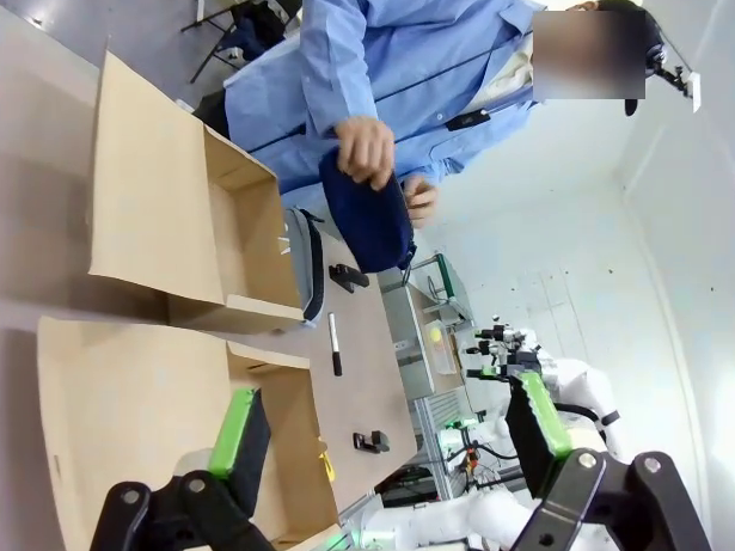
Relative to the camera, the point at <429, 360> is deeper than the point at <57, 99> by 1.6 m.
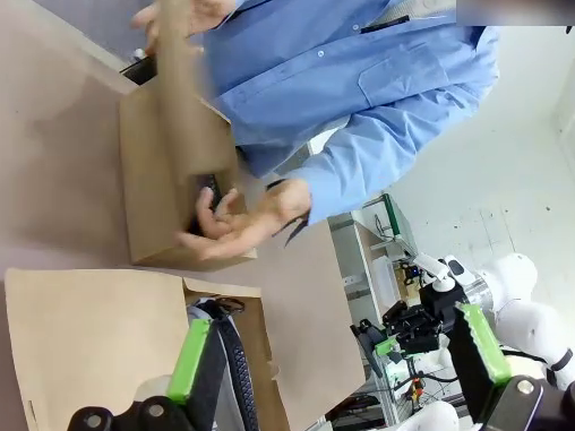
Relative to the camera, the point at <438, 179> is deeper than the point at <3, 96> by 3.1 m.
